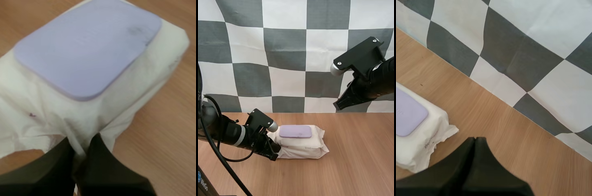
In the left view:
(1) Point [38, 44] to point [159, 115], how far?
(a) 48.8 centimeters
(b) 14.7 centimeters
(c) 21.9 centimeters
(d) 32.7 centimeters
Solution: b
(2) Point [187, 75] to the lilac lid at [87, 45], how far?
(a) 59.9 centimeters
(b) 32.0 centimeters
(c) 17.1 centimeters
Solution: c
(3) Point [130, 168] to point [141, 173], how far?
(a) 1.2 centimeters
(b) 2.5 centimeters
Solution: a
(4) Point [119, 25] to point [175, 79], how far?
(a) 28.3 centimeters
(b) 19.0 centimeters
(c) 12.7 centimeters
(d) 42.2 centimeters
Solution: c
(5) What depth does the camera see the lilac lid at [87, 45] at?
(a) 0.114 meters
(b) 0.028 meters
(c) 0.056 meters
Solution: a
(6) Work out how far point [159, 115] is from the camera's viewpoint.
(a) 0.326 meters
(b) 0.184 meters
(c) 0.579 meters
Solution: b
